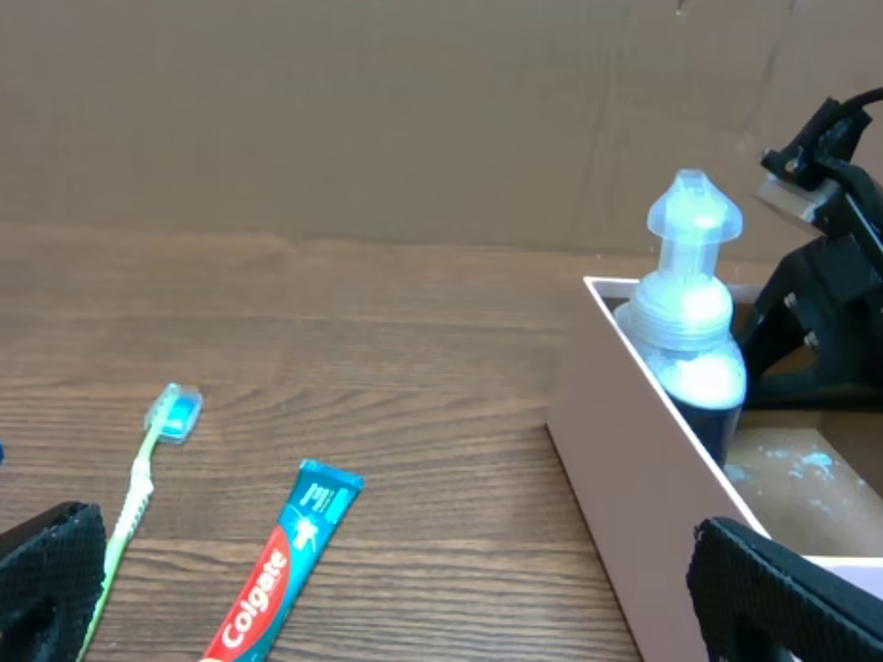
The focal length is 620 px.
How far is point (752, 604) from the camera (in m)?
0.079
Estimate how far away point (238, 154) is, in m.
0.569
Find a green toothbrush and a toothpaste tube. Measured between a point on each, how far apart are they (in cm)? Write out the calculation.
Green toothbrush: pixel (175, 408), depth ~ 35.8 cm
Toothpaste tube: pixel (327, 488), depth ~ 31.5 cm
Offset in the image plane ~ 9.9 cm
Depth offset = 35.8 - 31.5 = 4.3 cm
Straight-line distance = sqrt(offset in the image plane**2 + depth offset**2) = sqrt(9.9**2 + 4.3**2) = 10.8 cm
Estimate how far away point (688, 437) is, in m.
0.226
